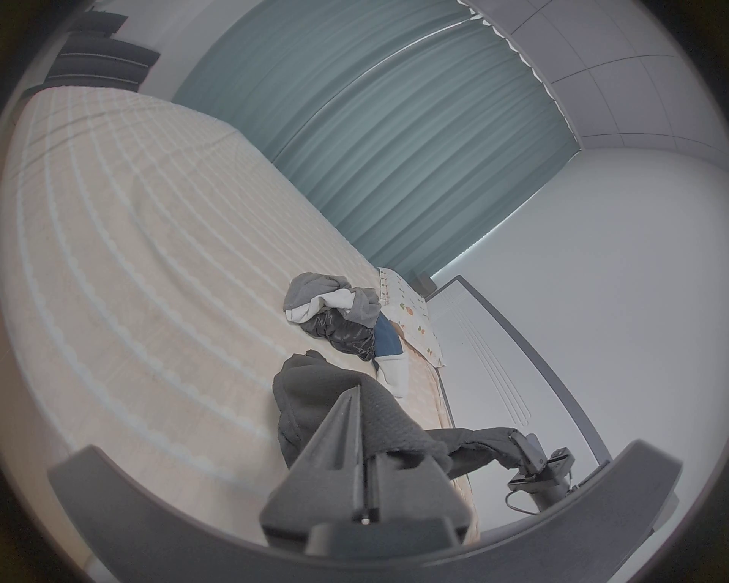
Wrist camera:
How far away from the viewer does point [442, 331] sit? Tell me briefly.

About 1126 mm.

Point [262, 161] and point [383, 316]: which is further from the camera? Tell me briefly.

Point [262, 161], by depth.

Which is farther away in this picture, point [216, 382] or point [464, 165]? Answer in a sentence.

It would be point [464, 165].

